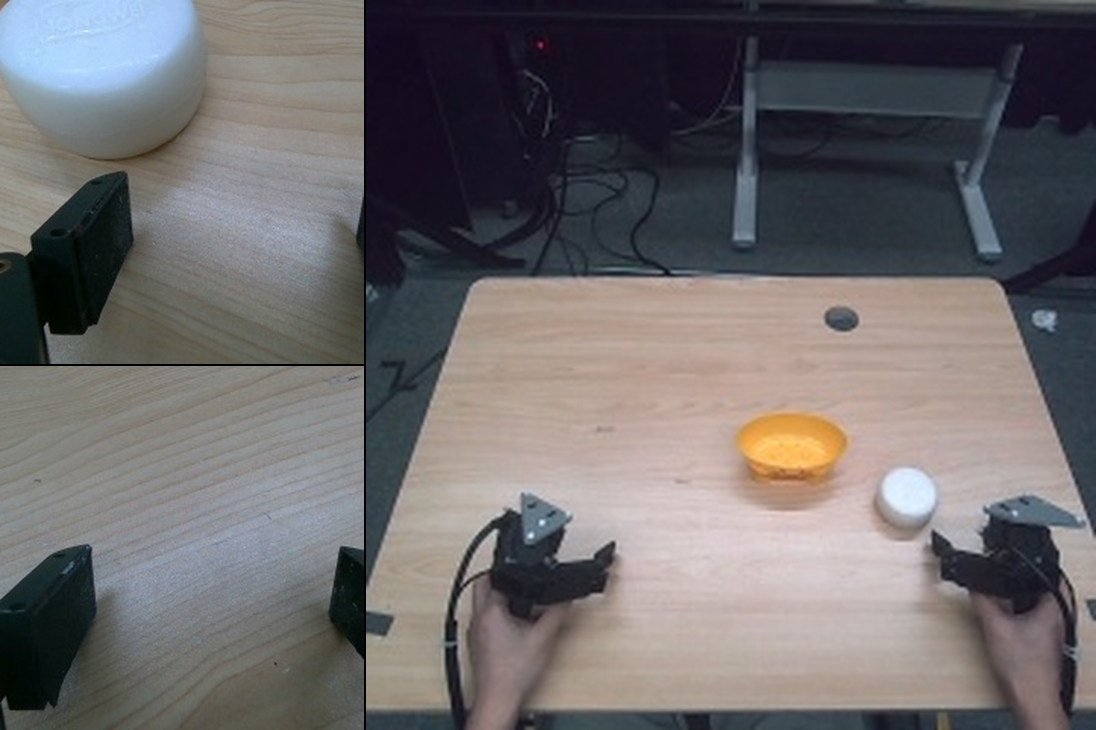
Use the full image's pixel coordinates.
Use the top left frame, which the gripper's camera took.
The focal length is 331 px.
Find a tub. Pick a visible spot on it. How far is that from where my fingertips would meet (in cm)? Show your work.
Where the fingertips would meet: at (244, 200), depth ≈ 11.2 cm
Tub: at (100, 72), depth ≈ 9.0 cm
Ahead = object depth - fingertip depth = 9.0 - 11.2 = -2.2 cm
Right of the fingertips ≈ -4.1 cm
Down from the fingertips ≈ -3.7 cm
Total distance = √(ahead² + right² + down²) = √((-2.2)² + (-4.1)² + (-3.7)²) = 5.9 cm
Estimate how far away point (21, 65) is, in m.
0.091
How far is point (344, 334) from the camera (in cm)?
9.2
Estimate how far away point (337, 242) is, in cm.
10.4
